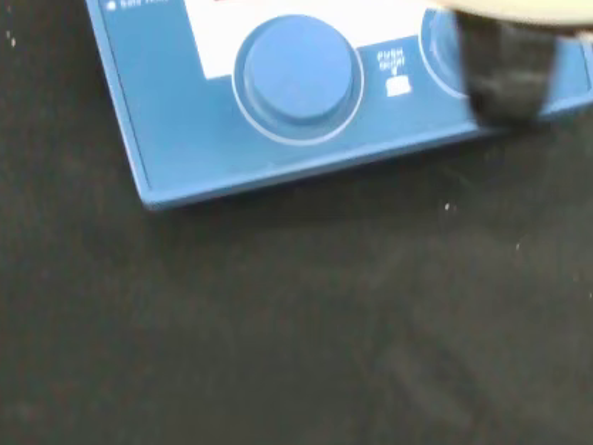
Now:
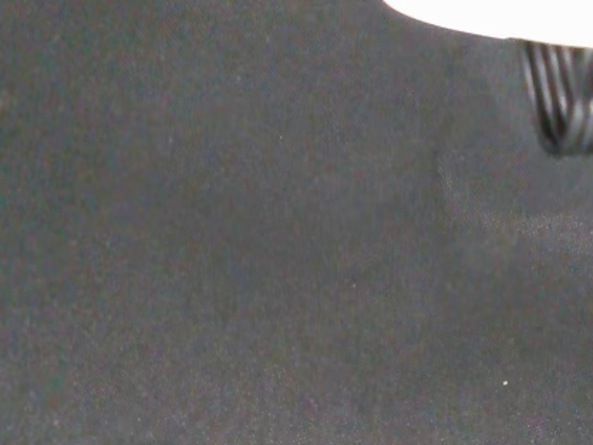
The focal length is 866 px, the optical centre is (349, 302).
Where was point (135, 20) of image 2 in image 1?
[131, 344]
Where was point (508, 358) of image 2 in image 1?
out of view
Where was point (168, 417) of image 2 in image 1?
out of view
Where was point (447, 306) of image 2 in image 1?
out of view
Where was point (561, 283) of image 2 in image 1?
out of view
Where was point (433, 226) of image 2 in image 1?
out of view
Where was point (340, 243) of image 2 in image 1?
out of view
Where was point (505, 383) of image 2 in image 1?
out of view
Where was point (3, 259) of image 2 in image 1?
out of view
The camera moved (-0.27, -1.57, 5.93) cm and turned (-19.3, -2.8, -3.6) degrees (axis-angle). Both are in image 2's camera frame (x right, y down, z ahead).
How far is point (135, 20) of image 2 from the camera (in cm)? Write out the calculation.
In image 1: (131, 344)
Lens distortion: small
Corrected for the turn = (131, 344) rotated by (19.3, 2.8, 3.6) degrees = (174, 33)
Shift in x = 174 - 135 = 39 px
Pixels from centre = 174 - 349 = -175 px
Depth = (focal length * move right - pixels from centre * move ahead) / shift = (866 * (-0.27) - (-175) * 5.93) / 39 = (-233.82 - (-1037.75)) / 39 = 803.93 / 39 = 20.6 cm
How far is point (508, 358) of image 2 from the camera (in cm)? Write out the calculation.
In image 1: out of view, so can't triangulate
Estimated depth: about 20.9 cm
